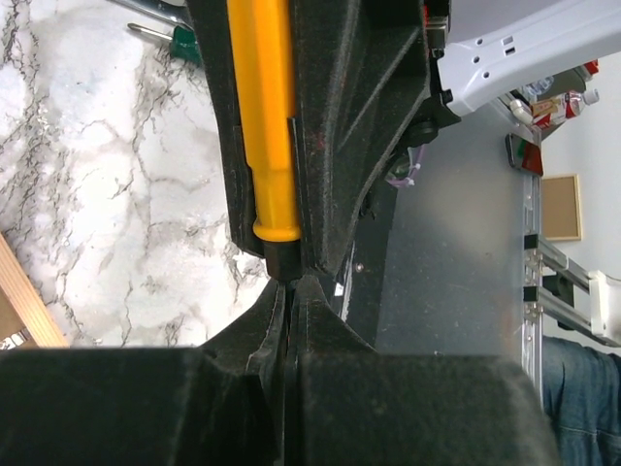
Gripper pointing at the yellow tool handle with under 1 inch of offset from its axis?
Nope
From the tips of the fingers, how far forward along the approach axis is the yellow tool handle?
Approx. 0.5 inches
